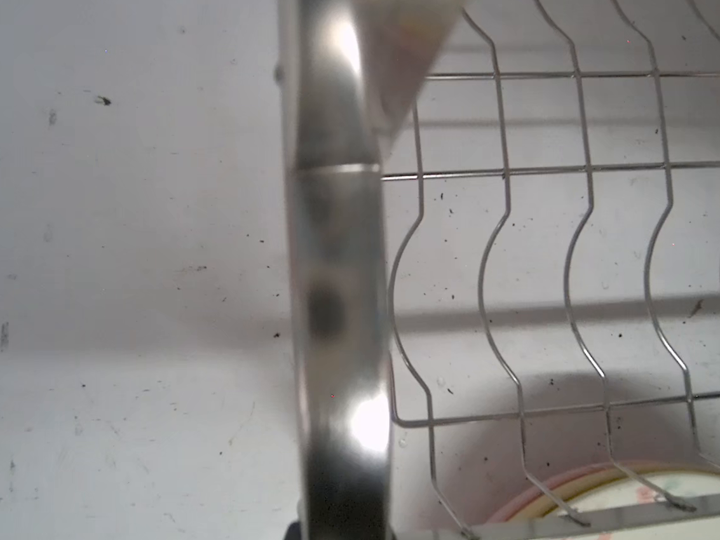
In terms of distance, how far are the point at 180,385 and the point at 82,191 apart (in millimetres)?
95

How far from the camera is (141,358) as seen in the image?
0.611 feet

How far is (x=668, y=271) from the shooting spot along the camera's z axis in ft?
0.73

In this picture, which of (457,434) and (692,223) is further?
(692,223)

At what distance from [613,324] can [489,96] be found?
12.0 cm

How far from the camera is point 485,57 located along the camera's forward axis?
0.22m

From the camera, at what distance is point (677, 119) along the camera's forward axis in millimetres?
234

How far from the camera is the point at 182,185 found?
20.1 cm

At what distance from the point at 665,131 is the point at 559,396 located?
0.14 m

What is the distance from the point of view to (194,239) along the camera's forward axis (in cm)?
19.8

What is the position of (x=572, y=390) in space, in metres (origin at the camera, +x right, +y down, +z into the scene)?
(0.102, 0.055, 0.209)

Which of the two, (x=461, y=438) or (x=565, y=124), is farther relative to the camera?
(x=565, y=124)

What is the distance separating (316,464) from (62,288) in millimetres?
181

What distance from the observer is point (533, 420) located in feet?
0.68

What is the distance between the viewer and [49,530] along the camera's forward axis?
17.0cm

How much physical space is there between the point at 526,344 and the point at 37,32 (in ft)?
0.89

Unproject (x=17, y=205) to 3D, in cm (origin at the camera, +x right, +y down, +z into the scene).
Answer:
(-15.6, -2.7, 18.8)

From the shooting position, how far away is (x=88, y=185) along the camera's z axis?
0.637 ft

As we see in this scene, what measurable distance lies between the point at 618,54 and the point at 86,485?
0.32m

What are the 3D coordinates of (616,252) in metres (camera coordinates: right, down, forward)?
(0.125, -0.007, 0.218)
